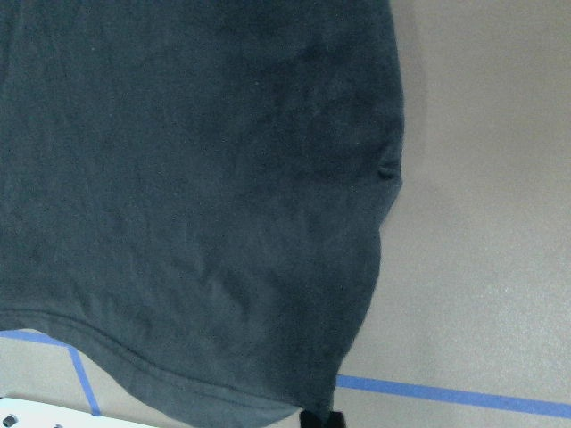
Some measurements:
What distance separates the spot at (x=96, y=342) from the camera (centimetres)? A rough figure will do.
29 centimetres.
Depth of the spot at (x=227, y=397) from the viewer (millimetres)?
256 millimetres.
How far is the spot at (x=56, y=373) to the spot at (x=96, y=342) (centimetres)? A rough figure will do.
10 centimetres.
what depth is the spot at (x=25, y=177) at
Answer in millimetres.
278 millimetres.
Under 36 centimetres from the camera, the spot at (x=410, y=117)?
Yes.
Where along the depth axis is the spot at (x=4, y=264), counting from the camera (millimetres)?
302 millimetres.
